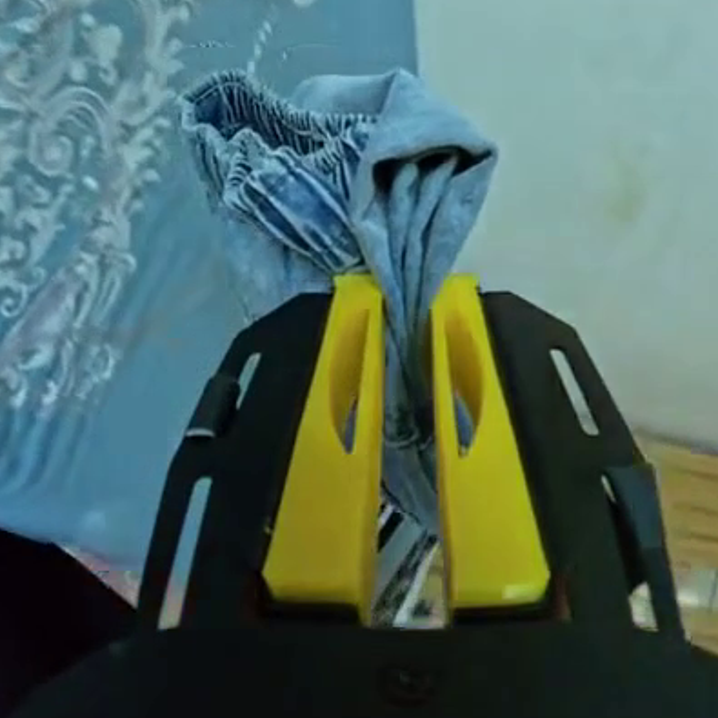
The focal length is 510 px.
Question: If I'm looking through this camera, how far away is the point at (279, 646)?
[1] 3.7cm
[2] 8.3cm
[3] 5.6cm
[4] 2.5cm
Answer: [3] 5.6cm

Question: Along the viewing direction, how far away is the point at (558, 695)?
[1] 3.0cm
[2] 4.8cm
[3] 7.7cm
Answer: [2] 4.8cm

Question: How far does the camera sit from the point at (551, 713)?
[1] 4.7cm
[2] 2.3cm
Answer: [1] 4.7cm

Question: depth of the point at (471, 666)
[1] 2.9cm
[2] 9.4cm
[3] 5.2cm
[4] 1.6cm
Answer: [3] 5.2cm

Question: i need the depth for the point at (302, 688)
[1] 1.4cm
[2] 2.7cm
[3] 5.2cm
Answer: [3] 5.2cm

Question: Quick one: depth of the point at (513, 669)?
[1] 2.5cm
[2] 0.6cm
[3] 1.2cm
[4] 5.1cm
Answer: [4] 5.1cm

